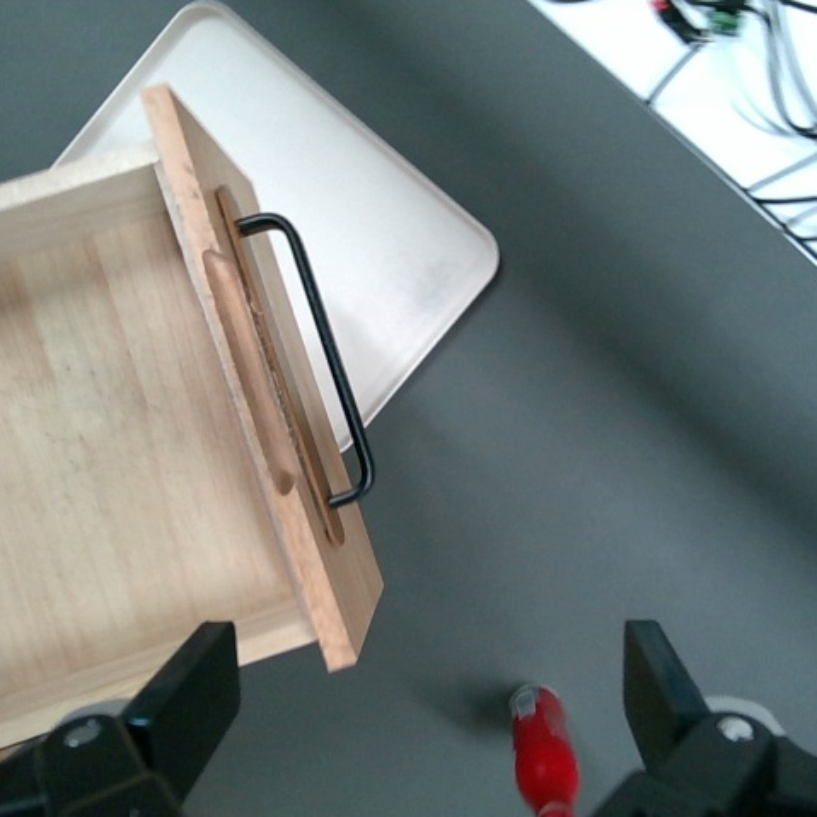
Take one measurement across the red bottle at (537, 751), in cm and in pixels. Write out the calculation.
Actual size: about 4.6 cm
Edges: (515, 753), (571, 749)
Size in pixels = sqrt((571 - 515)^2 + (753 - 749)^2) = 56 px
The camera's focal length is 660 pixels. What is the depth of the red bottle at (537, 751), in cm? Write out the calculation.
Depth = focal length * actual size / size in pixels = 660 * 4.6 / 56 = 54.2 cm
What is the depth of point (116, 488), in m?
0.414
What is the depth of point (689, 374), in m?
0.617
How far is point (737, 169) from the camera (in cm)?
61.5
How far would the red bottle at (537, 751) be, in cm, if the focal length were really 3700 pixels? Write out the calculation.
Depth = focal length * actual size / size in pixels = 3700 * 4.6 / 56 = 303.9 cm
